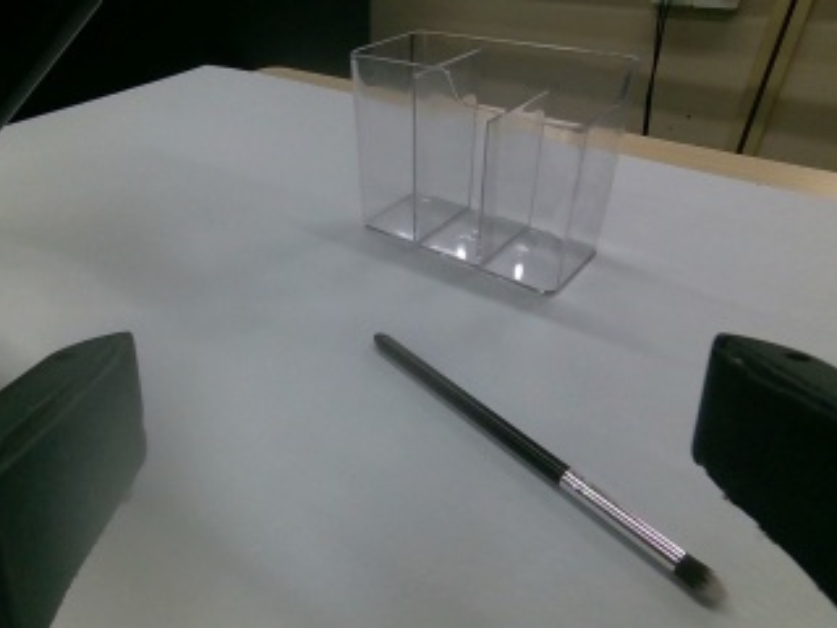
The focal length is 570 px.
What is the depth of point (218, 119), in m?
0.524
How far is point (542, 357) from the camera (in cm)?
24.7
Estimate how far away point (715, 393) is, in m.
0.085
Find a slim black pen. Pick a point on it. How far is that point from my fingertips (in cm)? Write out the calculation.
Where the fingertips would meet: at (409, 345), depth ≈ 11.2 cm
Slim black pen: at (678, 563), depth ≈ 16.4 cm
Ahead = object depth - fingertip depth = 16.4 - 11.2 = 5.2 cm
Right of the fingertips ≈ 8.2 cm
Down from the fingertips ≈ 6.7 cm
Straight-line distance = √(ahead² + right² + down²) = √(5.2² + 8.2² + 6.7²) = 11.8 cm
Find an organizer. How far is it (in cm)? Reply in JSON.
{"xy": [487, 113], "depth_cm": 25.2}
